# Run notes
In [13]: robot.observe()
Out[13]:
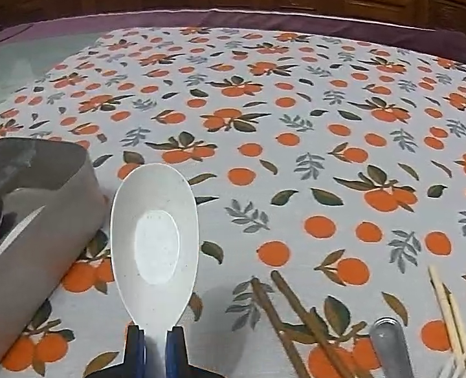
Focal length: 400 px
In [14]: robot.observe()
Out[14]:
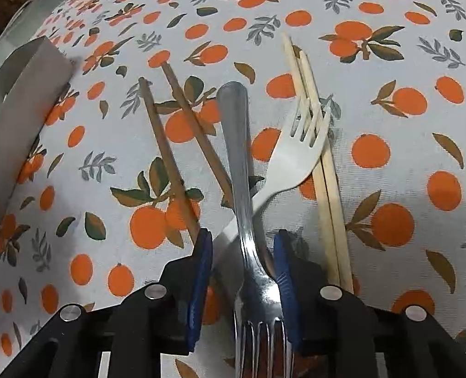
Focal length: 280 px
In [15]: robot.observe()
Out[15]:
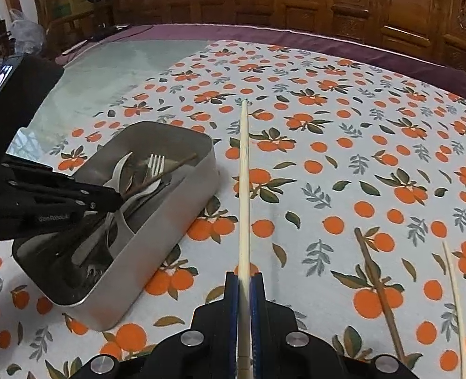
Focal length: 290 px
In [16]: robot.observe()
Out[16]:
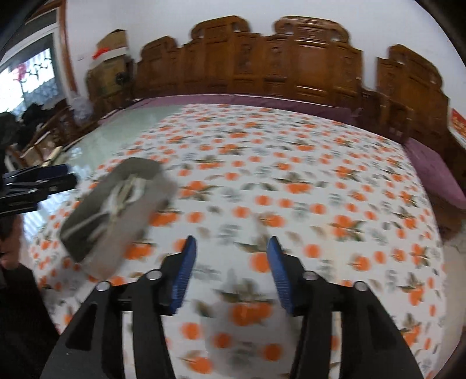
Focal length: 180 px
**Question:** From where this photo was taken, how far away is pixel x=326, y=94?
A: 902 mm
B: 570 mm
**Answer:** A

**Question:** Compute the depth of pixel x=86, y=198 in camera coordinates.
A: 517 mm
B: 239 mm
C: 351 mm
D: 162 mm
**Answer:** B

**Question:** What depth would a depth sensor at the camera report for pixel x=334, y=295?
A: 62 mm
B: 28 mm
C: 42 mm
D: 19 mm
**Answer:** A

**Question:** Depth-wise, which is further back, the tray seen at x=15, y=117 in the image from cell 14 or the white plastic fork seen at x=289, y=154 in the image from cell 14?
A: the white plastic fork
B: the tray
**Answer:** B

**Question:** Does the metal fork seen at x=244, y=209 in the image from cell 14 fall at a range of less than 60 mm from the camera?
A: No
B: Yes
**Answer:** A

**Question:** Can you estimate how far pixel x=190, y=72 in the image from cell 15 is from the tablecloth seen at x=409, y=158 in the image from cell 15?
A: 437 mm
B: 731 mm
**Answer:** A

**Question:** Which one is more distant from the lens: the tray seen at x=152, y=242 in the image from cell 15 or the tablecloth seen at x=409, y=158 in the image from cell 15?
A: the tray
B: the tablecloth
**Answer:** B

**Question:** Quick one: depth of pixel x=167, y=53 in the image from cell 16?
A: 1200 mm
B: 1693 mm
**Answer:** A

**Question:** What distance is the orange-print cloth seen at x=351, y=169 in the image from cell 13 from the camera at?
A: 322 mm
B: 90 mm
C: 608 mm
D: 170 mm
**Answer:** A

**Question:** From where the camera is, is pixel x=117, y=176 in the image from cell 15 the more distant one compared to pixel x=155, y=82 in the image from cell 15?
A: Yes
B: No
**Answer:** B

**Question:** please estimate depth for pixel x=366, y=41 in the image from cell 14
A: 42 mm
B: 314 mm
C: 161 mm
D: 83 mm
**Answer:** C

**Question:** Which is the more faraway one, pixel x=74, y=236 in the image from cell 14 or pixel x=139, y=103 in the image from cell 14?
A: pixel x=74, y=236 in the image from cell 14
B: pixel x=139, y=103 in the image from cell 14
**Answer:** B

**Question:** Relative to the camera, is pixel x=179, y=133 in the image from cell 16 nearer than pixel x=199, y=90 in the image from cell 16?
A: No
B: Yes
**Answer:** B

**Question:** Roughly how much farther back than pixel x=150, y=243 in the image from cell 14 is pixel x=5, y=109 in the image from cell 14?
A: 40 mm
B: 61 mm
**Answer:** A

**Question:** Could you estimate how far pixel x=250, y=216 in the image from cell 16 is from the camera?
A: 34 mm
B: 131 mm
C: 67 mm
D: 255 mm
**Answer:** D

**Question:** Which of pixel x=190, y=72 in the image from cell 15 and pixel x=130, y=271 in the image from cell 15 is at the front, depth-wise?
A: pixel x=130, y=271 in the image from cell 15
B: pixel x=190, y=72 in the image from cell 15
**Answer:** A

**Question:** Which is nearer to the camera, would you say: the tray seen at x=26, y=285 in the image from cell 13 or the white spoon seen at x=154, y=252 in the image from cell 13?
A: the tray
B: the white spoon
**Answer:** B

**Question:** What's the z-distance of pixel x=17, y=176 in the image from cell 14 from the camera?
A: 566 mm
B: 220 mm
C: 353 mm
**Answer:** B

